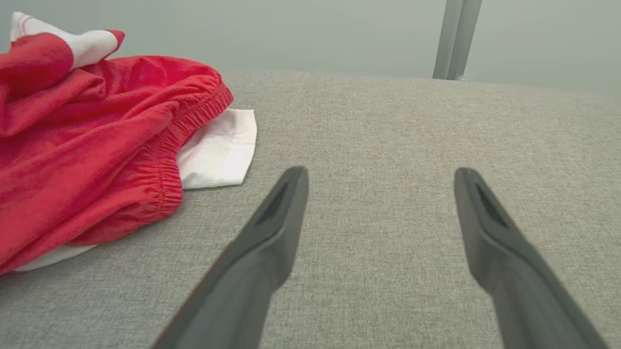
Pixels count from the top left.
<question>Point column 284, row 106 or point column 446, row 33: which one is nearer the camera? Reply in plain English.</question>
<answer>Point column 284, row 106, I think.</answer>
<question>Out of point column 113, row 305 and point column 525, row 258, which is closer in? Reply in plain English.</question>
<answer>Looks like point column 525, row 258.</answer>
<question>From the camera, how far is point column 81, row 193? Reply in plain English.</question>
<answer>Maybe 19.1 cm.</answer>
<question>What's the z-distance of point column 154, row 188 from the camera? Reply in plain English.</question>
<answer>Estimated at 21.2 cm.</answer>
